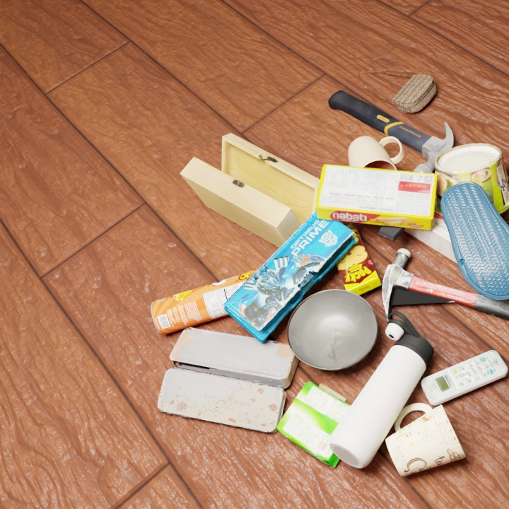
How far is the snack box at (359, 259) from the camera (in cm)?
116.2
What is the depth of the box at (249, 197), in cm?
122.4
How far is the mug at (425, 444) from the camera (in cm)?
96.7
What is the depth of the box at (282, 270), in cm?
109.8
